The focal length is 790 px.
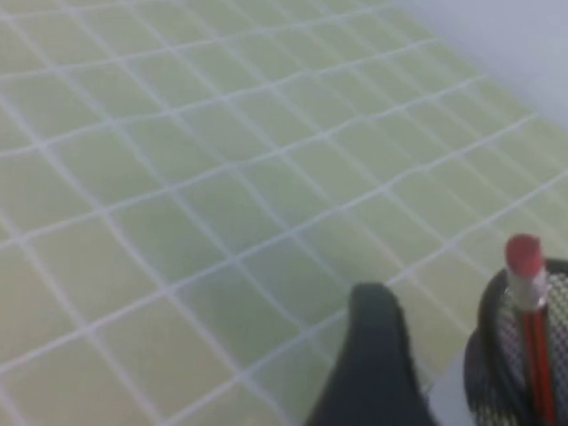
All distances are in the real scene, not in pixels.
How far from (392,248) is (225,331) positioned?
12.0cm

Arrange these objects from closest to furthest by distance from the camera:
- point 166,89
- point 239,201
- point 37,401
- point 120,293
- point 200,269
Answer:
point 37,401, point 120,293, point 200,269, point 239,201, point 166,89

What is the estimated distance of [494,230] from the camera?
458mm

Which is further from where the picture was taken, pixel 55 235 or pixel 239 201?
pixel 239 201

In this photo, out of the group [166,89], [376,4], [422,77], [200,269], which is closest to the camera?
[200,269]

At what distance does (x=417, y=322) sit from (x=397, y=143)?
14.9cm

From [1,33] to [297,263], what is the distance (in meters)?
0.207

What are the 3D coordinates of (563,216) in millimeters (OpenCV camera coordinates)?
(174, 2, 498)

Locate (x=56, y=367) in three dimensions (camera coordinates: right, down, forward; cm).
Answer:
(-8.2, 5.6, 28.7)

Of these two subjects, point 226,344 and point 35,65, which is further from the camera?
point 35,65

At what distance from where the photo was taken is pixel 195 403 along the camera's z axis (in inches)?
11.71

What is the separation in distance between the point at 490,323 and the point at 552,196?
0.949 ft

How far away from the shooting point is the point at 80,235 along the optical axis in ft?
1.112

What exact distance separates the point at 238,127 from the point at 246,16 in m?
0.134

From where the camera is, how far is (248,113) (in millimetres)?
457

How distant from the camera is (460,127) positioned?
534 millimetres

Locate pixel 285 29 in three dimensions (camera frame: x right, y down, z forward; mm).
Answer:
(1, -129, 549)

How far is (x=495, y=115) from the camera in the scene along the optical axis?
1.855 feet

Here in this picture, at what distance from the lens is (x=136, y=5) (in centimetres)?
49.9

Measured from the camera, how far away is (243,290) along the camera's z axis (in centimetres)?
35.0

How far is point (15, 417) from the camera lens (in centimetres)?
26.7

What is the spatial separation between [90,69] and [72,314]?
17.4cm

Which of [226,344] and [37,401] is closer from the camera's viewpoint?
[37,401]
